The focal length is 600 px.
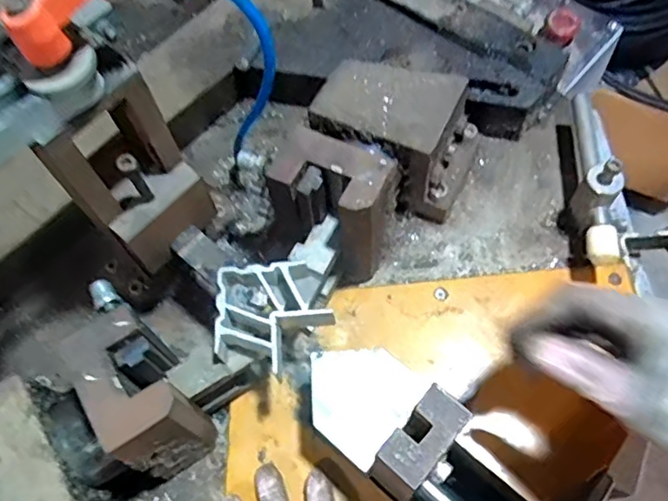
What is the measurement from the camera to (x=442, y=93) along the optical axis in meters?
0.48

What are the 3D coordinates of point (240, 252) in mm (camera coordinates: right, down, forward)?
(-83, 2, 537)

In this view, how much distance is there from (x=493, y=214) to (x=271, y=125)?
23.4cm

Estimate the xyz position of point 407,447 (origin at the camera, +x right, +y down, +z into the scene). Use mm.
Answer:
(42, 113, 346)

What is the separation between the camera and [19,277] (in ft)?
1.69

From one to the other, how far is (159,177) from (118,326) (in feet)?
0.37

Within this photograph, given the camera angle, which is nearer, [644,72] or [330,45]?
[330,45]

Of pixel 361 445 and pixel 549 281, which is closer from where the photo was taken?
pixel 361 445

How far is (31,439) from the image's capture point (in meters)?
0.38

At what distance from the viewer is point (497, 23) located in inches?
22.82

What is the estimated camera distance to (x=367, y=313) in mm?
501

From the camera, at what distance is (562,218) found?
538 mm

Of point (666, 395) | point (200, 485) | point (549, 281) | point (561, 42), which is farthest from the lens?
point (561, 42)

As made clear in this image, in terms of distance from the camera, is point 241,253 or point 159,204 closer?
point 159,204

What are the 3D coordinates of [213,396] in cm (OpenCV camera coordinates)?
(-9.1, 11.0, 45.5)

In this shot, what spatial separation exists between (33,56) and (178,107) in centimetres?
25.3

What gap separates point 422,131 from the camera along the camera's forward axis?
18.24 inches

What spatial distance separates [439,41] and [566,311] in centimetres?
33.1

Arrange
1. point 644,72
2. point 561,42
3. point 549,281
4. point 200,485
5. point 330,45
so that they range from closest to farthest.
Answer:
point 200,485
point 549,281
point 330,45
point 561,42
point 644,72

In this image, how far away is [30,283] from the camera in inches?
20.42

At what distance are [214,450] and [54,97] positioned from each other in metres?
0.28

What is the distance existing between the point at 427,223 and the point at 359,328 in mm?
118

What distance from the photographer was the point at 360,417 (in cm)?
39.7
